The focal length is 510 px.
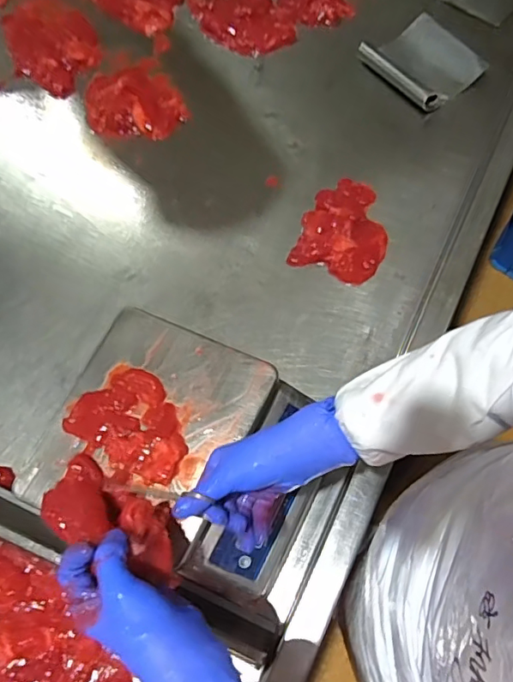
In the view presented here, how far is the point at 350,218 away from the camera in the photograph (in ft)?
2.36

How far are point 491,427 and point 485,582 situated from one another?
0.21m

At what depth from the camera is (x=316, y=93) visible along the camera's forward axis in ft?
2.78

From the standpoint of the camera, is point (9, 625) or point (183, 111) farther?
point (183, 111)

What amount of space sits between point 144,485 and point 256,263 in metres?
0.36

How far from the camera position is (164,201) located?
81.0 cm

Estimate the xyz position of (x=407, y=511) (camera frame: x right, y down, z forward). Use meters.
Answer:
(0.130, 0.148, 0.414)

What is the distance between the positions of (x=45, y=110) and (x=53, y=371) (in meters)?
0.41

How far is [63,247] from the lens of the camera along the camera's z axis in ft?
2.58

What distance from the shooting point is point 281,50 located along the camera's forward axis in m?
0.90

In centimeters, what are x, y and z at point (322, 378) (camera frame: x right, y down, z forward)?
(8.8, 5.1, 65.4)

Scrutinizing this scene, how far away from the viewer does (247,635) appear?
50.8 cm

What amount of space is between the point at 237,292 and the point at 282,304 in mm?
64

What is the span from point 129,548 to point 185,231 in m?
0.50

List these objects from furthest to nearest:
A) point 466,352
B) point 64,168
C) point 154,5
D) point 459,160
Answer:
point 154,5
point 64,168
point 459,160
point 466,352

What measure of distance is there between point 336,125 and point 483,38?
0.30 meters

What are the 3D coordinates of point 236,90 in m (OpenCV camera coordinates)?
(-0.022, -0.377, 0.882)

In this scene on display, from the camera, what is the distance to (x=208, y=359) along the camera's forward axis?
21.37 inches

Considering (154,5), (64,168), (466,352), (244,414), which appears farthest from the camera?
(154,5)

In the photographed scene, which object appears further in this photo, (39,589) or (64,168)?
(64,168)

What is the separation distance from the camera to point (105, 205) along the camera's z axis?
813 mm

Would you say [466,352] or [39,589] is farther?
[39,589]

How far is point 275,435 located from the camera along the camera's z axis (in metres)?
0.42
